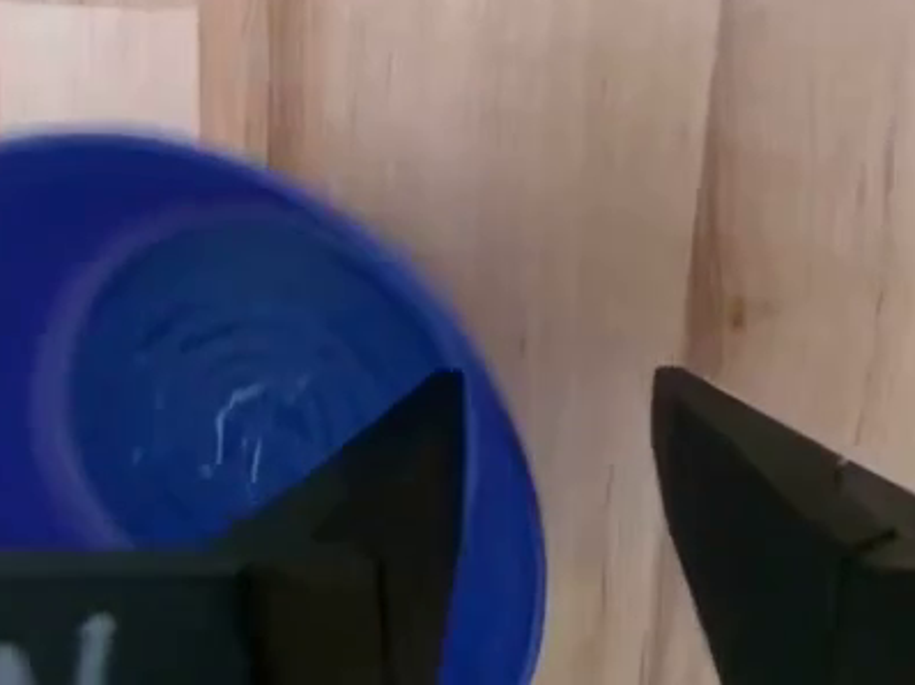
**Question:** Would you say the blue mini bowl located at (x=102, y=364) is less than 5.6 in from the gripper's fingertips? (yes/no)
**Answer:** Yes.

